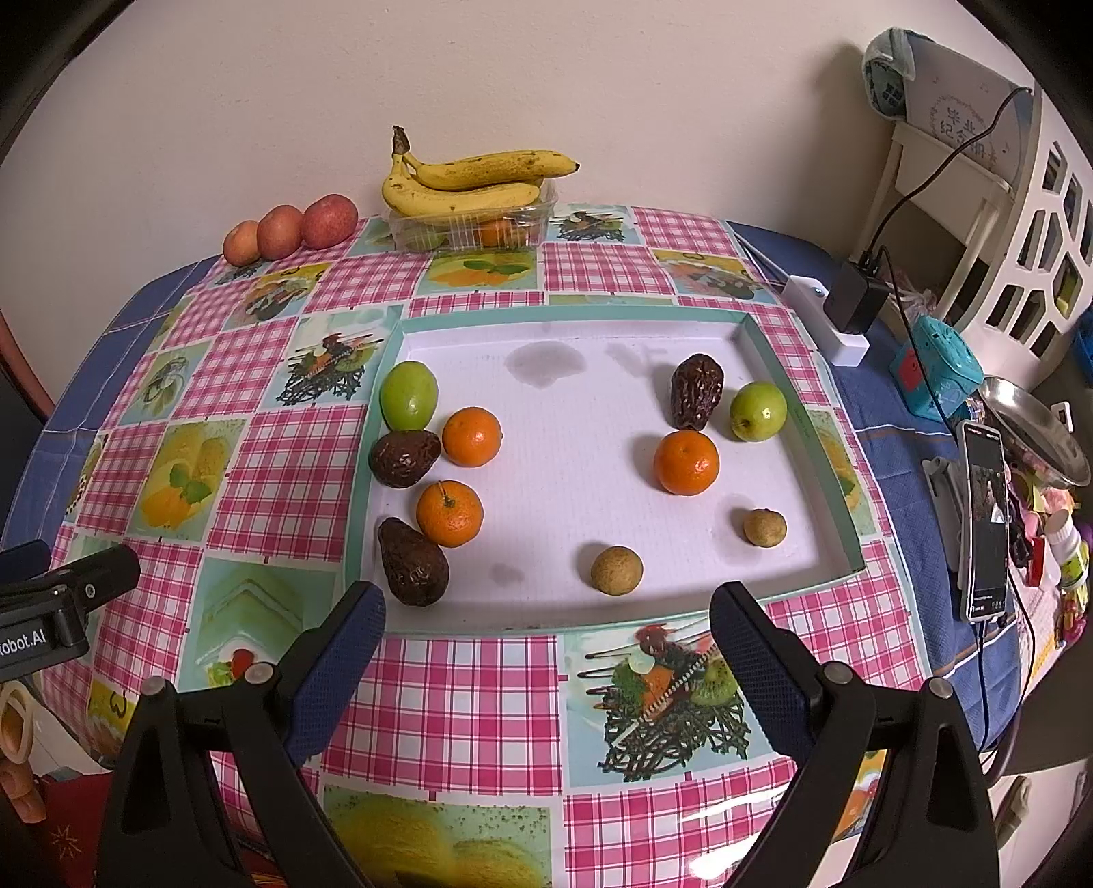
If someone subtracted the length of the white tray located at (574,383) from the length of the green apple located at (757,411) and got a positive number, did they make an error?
yes
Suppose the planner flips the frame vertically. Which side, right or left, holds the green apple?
right
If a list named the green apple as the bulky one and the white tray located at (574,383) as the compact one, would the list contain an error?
yes
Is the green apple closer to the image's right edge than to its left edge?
yes
